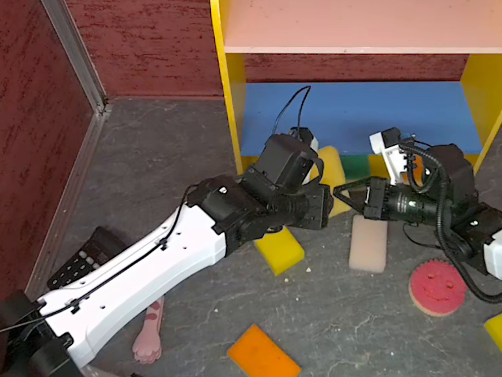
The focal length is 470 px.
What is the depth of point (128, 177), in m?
1.081
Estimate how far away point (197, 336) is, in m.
0.856
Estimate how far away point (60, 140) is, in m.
1.099
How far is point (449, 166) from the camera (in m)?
0.632
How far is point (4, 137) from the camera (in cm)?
88.7
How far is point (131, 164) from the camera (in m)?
1.106
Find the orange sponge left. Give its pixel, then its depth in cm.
(260, 358), 82.2 cm
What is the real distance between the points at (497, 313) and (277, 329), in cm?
40.5
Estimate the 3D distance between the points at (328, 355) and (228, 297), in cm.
21.4
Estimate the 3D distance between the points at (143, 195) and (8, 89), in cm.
33.5
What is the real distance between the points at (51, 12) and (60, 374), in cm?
87.4
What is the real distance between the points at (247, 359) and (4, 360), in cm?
46.6
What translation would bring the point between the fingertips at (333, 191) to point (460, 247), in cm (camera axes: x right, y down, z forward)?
15.7, 5.8, -16.8
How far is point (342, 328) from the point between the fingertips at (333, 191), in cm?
27.1
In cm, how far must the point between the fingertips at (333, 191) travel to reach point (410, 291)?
27.5
